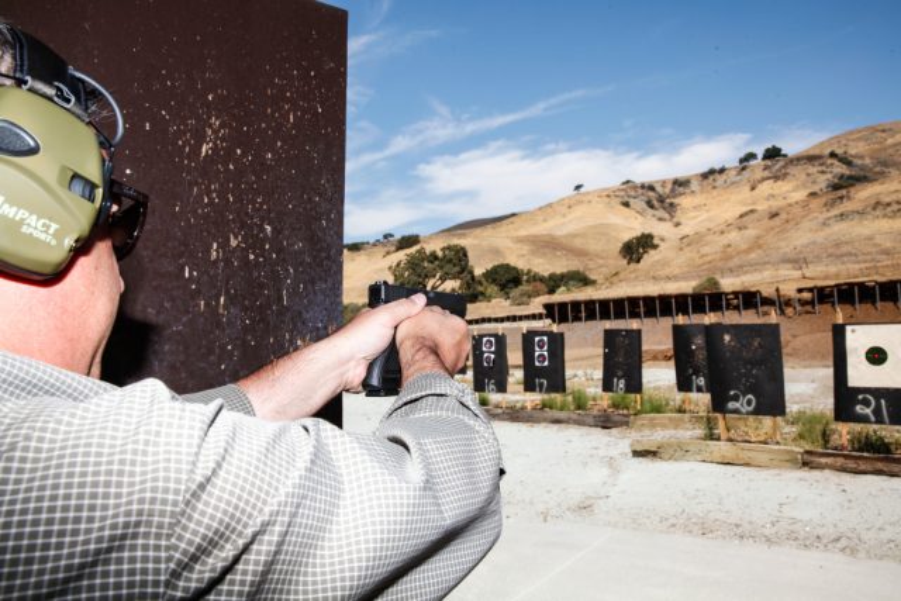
The physical width of the pistol grip at [383, 375] comes out to 3.3 cm.
In the real scene, the pistol grip at [383, 375] and the shirt cuff at [225, 396] are separated by 16.1 cm, point to point.
The shirt cuff at [225, 396] sits 80.6 cm from the camera.
The depth of the pistol grip at [383, 375] is 89.7 cm.
